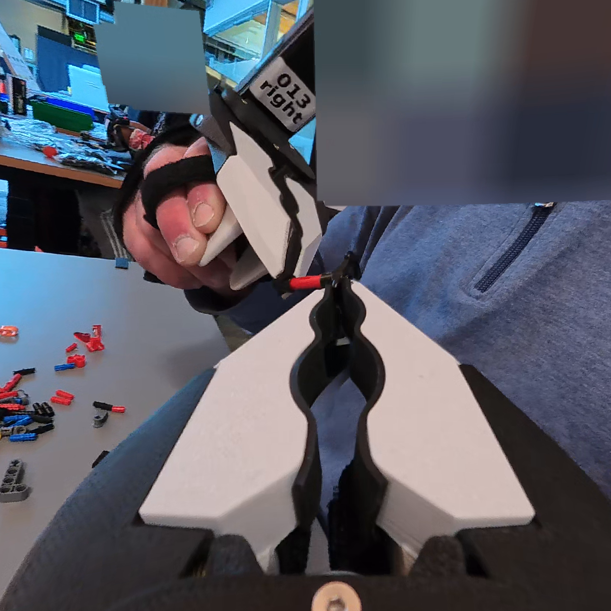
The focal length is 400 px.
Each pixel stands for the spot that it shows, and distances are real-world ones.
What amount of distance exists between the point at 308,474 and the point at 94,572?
0.109 feet

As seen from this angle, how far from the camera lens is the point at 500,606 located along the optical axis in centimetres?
4.5

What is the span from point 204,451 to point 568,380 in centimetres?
20.2

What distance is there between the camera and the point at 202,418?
0.082 m

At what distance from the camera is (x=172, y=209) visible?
210 mm

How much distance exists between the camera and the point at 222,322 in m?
0.658

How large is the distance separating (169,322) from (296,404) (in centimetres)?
49.9

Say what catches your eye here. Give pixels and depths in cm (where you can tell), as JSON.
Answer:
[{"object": "black connector", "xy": [345, 267], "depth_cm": 14.4}, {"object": "grey table", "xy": [41, 511]}]

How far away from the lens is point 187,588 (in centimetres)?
5.0

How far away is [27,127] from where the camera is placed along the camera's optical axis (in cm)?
210.9

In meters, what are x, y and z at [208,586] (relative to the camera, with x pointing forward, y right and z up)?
(0.050, -0.012, -0.036)

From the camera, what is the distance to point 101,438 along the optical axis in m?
0.336

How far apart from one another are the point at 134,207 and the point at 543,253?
0.249 meters

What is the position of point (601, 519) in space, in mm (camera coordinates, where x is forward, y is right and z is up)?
(57, 46, -33)

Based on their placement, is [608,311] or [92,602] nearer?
[92,602]

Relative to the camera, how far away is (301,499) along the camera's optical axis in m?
0.069
